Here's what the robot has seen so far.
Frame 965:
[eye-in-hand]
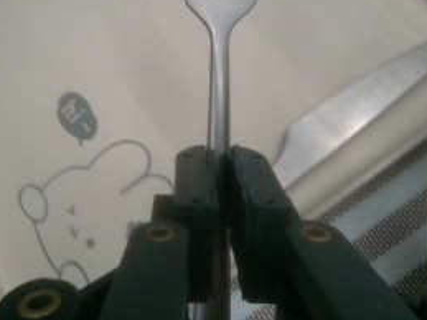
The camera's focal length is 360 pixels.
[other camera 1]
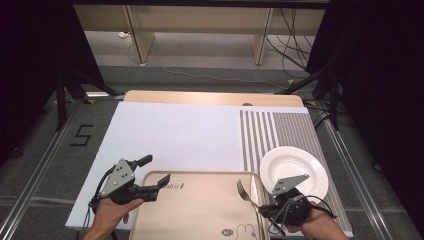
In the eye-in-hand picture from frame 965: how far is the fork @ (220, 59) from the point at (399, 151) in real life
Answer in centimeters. 11.0 cm
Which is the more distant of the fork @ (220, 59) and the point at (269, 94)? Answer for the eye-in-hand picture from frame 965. The point at (269, 94)
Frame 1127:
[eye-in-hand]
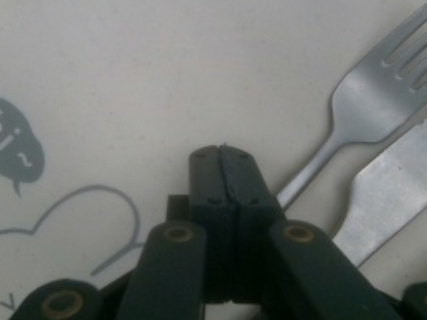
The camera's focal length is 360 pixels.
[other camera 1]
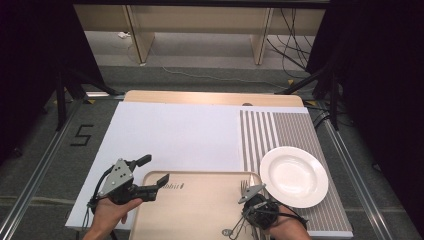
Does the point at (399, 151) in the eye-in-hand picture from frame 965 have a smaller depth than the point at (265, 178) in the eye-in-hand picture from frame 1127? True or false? False
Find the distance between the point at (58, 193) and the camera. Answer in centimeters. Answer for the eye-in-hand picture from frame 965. 18.0 cm
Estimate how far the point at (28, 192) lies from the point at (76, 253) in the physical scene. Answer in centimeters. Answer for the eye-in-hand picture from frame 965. 4.3 cm
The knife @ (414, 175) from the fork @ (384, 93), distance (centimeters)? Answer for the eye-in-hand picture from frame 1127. 2.8 cm
